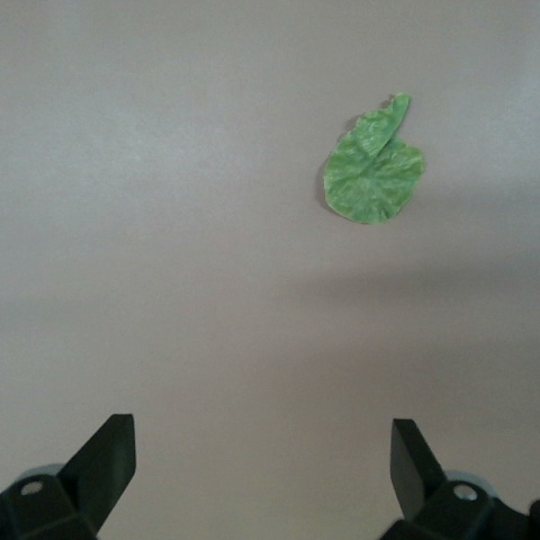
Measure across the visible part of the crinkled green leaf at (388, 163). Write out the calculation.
True size ≈ 10.0 cm
Endpoints: (343, 136), (416, 180)
Size in pixels = √((416 − 343)² + (180 − 136)²) = 85 px
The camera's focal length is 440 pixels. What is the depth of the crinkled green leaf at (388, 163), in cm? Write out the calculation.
Depth = focal length × true size ÷ size in pixels = 440 × 10.0 ÷ 85 = 51.8 cm
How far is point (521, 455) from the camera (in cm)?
59.1
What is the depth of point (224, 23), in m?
0.476
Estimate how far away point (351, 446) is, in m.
0.584
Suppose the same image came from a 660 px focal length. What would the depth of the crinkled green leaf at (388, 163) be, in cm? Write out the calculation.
Depth = focal length × true size ÷ size in pixels = 660 × 10.0 ÷ 85 = 77.6 cm
